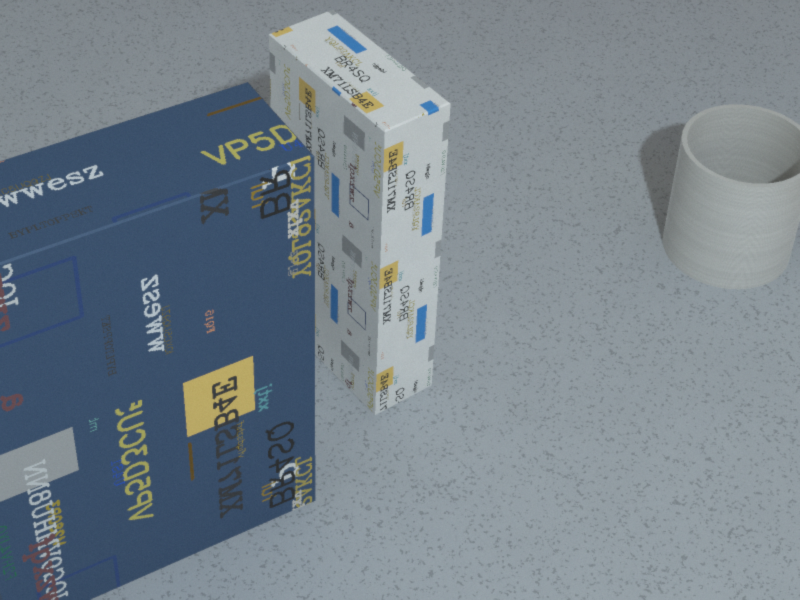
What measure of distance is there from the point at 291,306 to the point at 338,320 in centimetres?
13.6

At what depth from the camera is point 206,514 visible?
0.798m

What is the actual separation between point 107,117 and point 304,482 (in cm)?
34.6

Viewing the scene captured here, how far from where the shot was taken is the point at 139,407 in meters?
0.725

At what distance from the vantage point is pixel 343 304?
2.823ft

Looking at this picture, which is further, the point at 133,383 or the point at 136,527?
the point at 136,527

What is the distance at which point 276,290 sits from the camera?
28.59 inches

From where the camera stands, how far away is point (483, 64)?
3.676ft

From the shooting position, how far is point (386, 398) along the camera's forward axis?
0.881 m

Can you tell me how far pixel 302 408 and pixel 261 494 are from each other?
5.4 cm

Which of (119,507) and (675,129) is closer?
(119,507)

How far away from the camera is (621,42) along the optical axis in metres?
1.145

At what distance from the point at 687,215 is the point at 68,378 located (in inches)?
15.98

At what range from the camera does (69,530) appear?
0.751 m

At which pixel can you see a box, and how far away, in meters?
[368, 202], 0.793 meters

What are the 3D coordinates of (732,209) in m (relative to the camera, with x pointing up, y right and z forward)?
(0.050, 0.185, 0.927)

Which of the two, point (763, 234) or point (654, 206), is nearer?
point (763, 234)

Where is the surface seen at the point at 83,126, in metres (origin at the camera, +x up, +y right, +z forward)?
(0.110, -0.201, 1.057)
